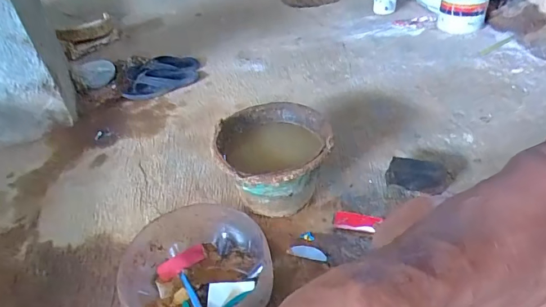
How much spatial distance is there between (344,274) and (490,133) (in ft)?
3.179

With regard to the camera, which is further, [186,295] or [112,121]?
[112,121]

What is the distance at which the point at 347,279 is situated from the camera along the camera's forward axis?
192 millimetres

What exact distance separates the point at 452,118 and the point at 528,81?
0.323m

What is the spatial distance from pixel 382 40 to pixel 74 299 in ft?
4.393

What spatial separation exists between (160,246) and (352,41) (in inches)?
44.71

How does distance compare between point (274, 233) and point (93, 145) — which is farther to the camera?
point (93, 145)

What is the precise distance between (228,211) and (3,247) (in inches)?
20.71

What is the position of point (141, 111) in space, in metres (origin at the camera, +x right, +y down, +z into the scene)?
(-0.422, -0.136, 1.260)

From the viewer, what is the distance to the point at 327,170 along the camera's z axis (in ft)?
3.054

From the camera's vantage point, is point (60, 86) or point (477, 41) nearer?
point (60, 86)

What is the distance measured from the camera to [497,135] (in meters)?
0.997

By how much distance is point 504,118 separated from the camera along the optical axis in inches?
40.91

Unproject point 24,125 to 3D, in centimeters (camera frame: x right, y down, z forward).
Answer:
(-73.9, -8.3, 116.7)

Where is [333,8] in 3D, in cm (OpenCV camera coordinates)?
(27.4, -65.6, 177.7)

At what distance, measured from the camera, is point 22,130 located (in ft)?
3.853

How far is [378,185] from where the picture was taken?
0.907m

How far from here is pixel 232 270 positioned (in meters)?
0.751

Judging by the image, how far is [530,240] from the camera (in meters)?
0.232

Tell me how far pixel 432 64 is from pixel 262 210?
80.2 cm

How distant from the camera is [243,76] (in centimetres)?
137.2

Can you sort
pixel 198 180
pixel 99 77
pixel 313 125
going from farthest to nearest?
1. pixel 99 77
2. pixel 198 180
3. pixel 313 125

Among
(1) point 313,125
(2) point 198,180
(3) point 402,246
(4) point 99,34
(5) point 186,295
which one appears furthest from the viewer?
(4) point 99,34
